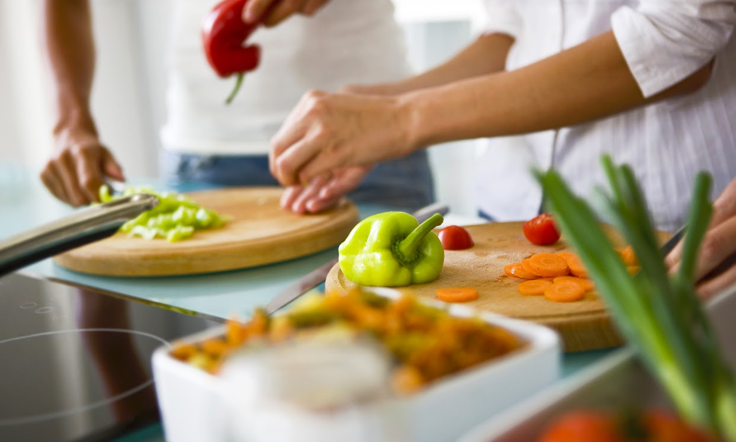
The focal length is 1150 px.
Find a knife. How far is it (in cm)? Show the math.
Position in the image: (329, 264)
Edges: (266, 307), (445, 204)
Size in pixels = √((445 - 266)² + (307 - 204)²) = 207 px
Actual size ≈ 19.3 cm
Depth = focal length · actual size / size in pixels = 1150 · 19.3 / 207 = 107.2 cm
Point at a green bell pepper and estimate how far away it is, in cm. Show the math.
Position in the image: (392, 250)
Edges: (339, 256), (442, 245)
Size in pixels = √((442 - 339)² + (256 - 245)²) = 104 px
Actual size ≈ 9.2 cm
Depth = focal length · actual size / size in pixels = 1150 · 9.2 / 104 = 101.7 cm
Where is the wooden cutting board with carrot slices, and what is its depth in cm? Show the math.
Position in the image: (505, 290)
Edges: (337, 266), (614, 324)
Size in pixels = √((614 - 337)² + (324 - 266)²) = 283 px
Actual size ≈ 24.6 cm
Depth = focal length · actual size / size in pixels = 1150 · 24.6 / 283 = 100.0 cm
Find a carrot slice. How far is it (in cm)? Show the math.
Position in the image: (457, 294)
Edges: (437, 294), (477, 294)
Size in pixels = 477 - 437 = 40 px
Actual size ≈ 3.4 cm
Depth = focal length · actual size / size in pixels = 1150 · 3.4 / 40 = 97.8 cm
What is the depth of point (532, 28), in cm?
135.1
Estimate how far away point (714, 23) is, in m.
1.101
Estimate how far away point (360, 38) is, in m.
1.623
